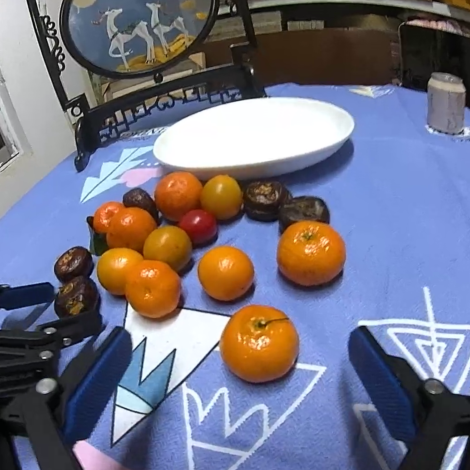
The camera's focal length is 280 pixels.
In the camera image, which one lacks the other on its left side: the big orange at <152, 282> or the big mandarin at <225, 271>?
the big orange

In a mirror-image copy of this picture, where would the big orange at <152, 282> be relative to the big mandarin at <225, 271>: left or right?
right

